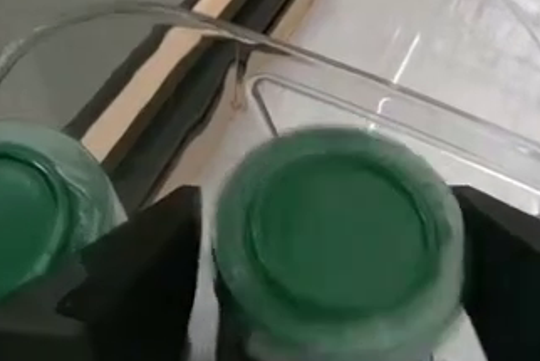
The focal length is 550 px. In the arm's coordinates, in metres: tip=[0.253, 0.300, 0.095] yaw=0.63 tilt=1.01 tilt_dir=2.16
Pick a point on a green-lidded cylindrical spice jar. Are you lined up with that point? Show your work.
Green-lidded cylindrical spice jar: pixel (341, 232)
Going straight down, the gripper lands at: (326, 207)
Offset right in the image ~ -0.001 m
Offset up in the image ~ -0.014 m
Image right, in the arm's axes = (cos(yaw), sin(yaw)) = (cos(0.63), sin(0.63)) = (0.808, 0.589)
Image up, in the arm's axes = (-sin(yaw), cos(yaw)) = (-0.589, 0.808)
Move = offset right * image right + offset up * image up = -0.001 * (0.808, 0.589) + (-0.014) * (-0.589, 0.808) = (0.007, -0.012) m
Target = tip + move = (0.253, 0.300) + (0.007, -0.012) = (0.260, 0.288) m
Distance to move = sqrt(0.007**2 + (-0.012)**2) = 0.014 m
Lined up (within 0.02 m)? 0.014 < 0.02, so yes
